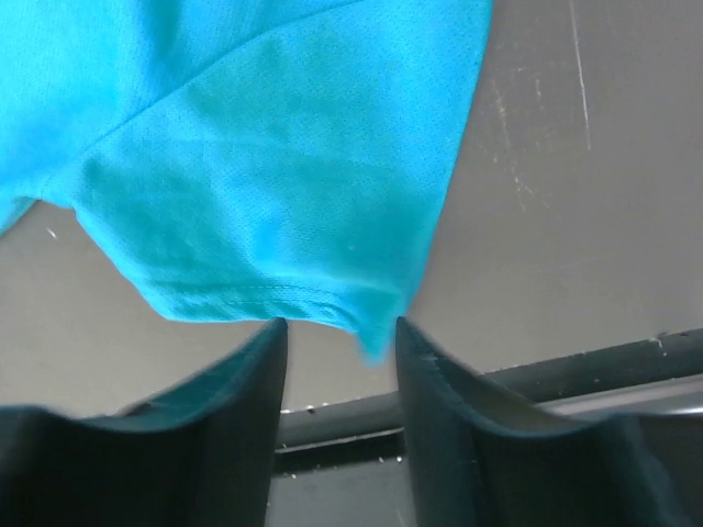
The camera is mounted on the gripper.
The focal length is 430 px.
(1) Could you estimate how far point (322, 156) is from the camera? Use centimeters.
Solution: Looks like 16.3 cm.
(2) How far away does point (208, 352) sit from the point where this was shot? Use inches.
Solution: 8.4 in from the camera.
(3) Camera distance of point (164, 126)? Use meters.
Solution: Roughly 0.162 m.
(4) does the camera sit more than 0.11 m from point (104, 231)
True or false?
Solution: True.
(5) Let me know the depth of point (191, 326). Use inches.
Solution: Its depth is about 8.2 in.
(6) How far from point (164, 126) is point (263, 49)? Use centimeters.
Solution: Approximately 4.8 cm.
